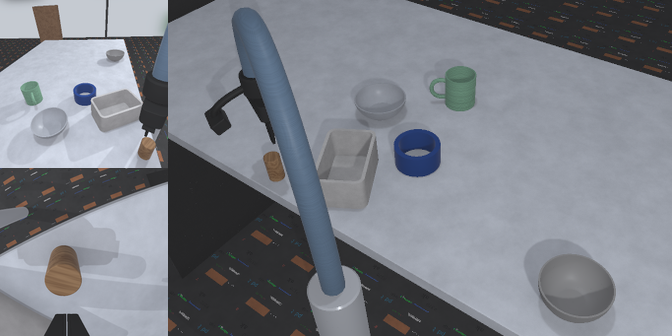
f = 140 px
foreground pick, point column 114, row 313 vs the cylinder near column 63, row 272 ... the cylinder near column 63, row 272
the bin near column 2, row 326 observed depth ... 14 centimetres
depth reading for point column 15, row 242 ... 108 centimetres
point column 38, row 242 camera range ... 17 centimetres
